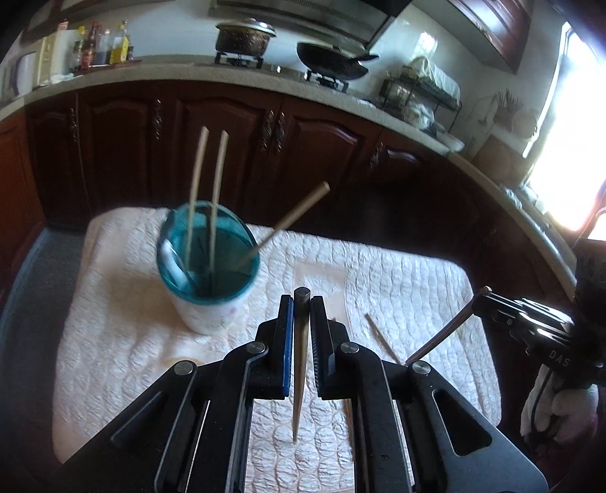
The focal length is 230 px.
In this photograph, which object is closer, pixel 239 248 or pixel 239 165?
pixel 239 248

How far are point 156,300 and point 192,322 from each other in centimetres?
8.7

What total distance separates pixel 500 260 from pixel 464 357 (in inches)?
19.82

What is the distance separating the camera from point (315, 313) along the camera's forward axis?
10.9 cm

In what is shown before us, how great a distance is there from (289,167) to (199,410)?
871 millimetres

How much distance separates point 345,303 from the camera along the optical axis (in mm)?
406

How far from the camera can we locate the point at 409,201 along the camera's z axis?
1.067 metres

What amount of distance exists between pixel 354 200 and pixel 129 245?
90.5 centimetres

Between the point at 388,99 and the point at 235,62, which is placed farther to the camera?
the point at 388,99

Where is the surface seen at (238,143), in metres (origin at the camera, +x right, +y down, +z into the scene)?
(-0.215, -0.369, 0.749)

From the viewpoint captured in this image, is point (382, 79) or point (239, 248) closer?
point (239, 248)

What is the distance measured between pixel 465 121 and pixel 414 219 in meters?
0.964

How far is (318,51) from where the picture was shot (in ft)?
2.209

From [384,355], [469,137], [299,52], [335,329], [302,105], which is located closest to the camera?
[335,329]

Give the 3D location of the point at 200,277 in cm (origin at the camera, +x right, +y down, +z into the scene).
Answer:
(-12.8, 3.7, 28.0)

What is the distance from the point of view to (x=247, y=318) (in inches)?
13.19

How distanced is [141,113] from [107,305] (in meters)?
0.682

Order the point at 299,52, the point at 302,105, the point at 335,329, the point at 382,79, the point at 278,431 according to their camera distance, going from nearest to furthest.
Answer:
the point at 335,329, the point at 278,431, the point at 302,105, the point at 299,52, the point at 382,79

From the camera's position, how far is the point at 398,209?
1.093 metres

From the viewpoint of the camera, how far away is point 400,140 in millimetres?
829

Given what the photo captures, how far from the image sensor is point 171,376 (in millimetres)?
64

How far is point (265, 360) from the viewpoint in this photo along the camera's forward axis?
82 millimetres

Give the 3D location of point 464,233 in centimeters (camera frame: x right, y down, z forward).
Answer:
(70.1, -6.2, 80.8)
